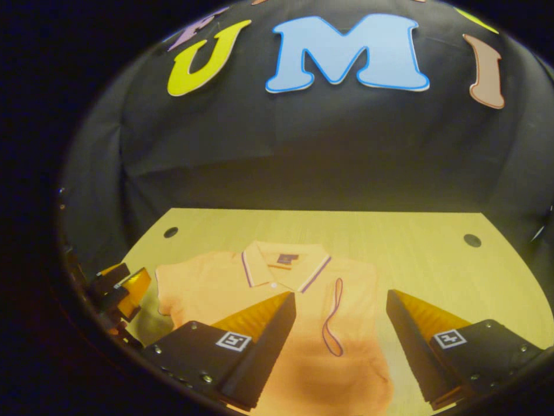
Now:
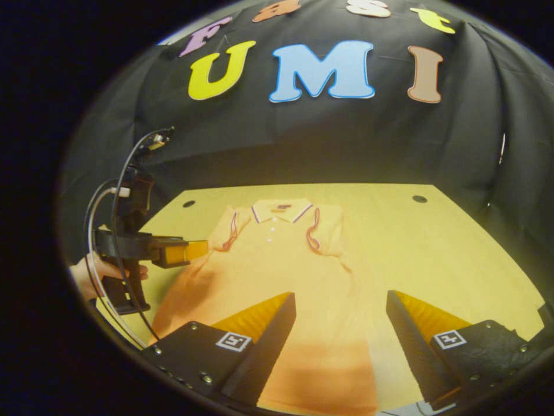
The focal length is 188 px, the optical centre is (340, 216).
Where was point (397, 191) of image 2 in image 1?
[446, 227]
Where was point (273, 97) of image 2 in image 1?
[271, 85]
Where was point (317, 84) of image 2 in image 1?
[338, 65]
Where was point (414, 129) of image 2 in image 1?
[473, 142]
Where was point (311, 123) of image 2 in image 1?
[331, 124]
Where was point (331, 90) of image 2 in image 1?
[362, 75]
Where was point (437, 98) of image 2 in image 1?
[500, 103]
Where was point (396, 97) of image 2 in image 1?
[454, 95]
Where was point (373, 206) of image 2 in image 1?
[420, 258]
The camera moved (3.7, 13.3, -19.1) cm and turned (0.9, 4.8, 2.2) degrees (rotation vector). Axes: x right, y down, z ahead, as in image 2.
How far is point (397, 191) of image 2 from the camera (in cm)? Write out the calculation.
In image 1: (446, 227)
Lens distortion: too large to triangulate
Depth ≈ 66.0 cm
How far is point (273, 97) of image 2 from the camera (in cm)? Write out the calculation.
In image 1: (271, 85)
Lens distortion: too large to triangulate
Depth ≈ 47.8 cm
